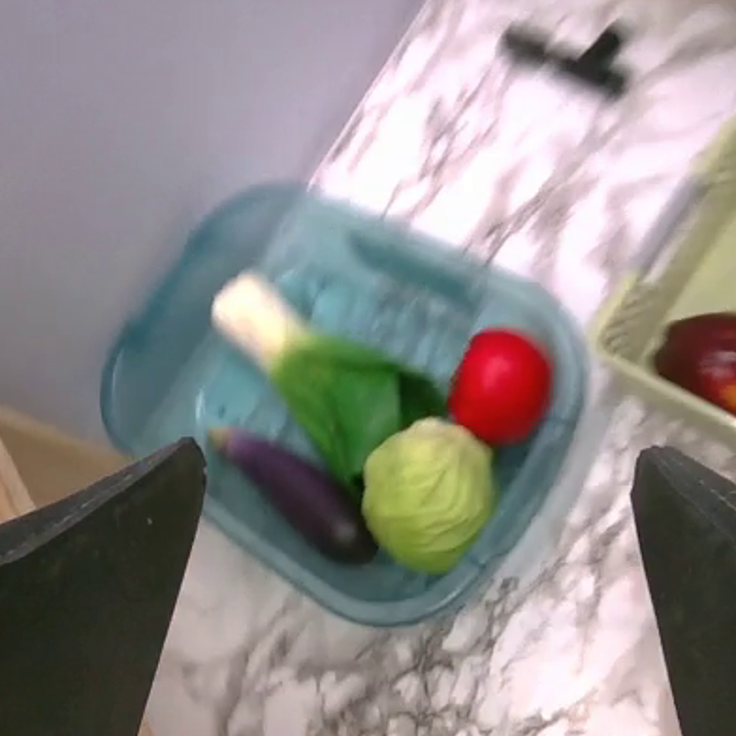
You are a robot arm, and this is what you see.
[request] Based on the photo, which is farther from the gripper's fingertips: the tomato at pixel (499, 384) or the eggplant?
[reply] The eggplant
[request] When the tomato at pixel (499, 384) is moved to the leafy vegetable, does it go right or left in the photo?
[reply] Left
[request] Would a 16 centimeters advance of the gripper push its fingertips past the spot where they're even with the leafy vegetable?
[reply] No
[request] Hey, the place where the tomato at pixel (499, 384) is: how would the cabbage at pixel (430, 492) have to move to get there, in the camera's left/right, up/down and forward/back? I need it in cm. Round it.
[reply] Right by 4 centimeters; up by 6 centimeters; forward by 4 centimeters
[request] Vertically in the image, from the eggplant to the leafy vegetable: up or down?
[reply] Up
